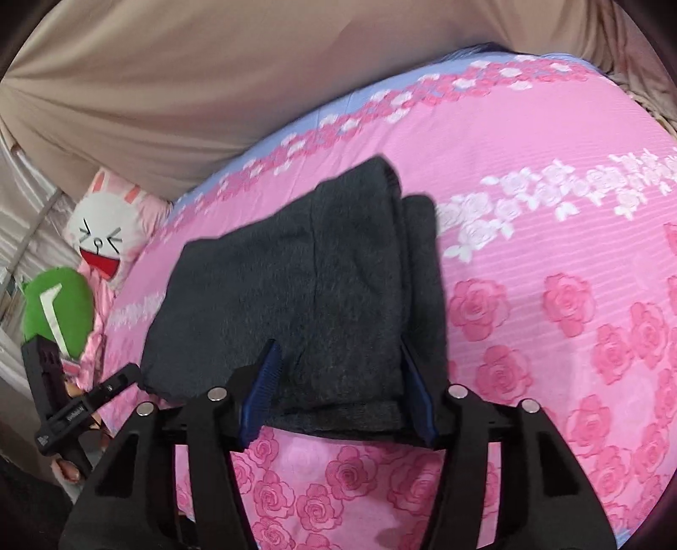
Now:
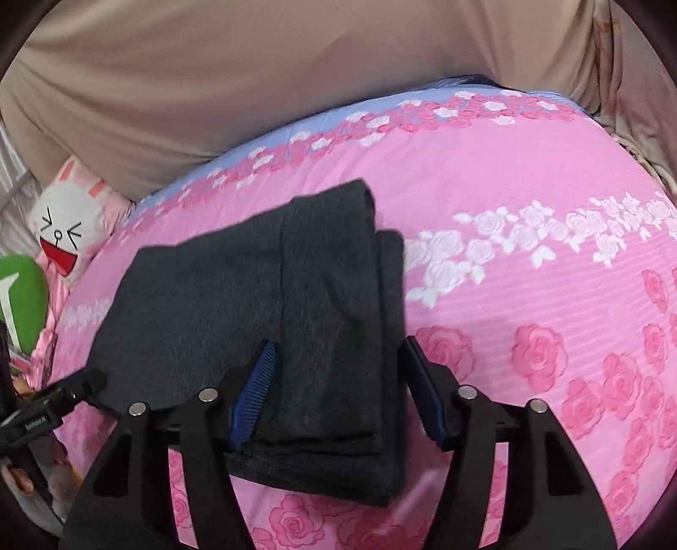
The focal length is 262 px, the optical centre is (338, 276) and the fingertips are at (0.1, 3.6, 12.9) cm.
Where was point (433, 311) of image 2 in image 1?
[469, 265]
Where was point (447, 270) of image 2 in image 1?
[479, 228]
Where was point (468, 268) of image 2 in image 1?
[498, 225]
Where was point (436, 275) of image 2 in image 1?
[470, 233]
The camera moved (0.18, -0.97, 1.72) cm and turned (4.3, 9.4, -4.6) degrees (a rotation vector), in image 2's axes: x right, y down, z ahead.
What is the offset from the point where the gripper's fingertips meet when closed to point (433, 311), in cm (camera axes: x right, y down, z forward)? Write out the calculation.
Same point in image 1: (469, 265)
Lens distortion: too large to triangulate
Estimated depth ≈ 14.4 cm
Right of the camera ≈ 5.5 cm
Down from the camera ≈ 2.0 cm
Offset = (right, down, depth) - fingertips = (5.5, 2.0, 14.4) - (0.1, 3.6, 12.9) = (5.4, -1.6, 1.5) cm
Is that point where the fingertips would close? no
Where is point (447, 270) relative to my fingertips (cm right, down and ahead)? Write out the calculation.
Same point in image 1: (479, 228)
Lens distortion: too large to triangulate
Estimated depth ≈ 15.7 cm
Right of the camera ≈ 6.9 cm
Down from the camera ≈ -0.4 cm
Offset = (right, down, depth) - fingertips = (6.9, -0.4, 15.7) - (0.1, 3.6, 12.9) = (6.8, -4.0, 2.8) cm
Is that point where the fingertips would close? no
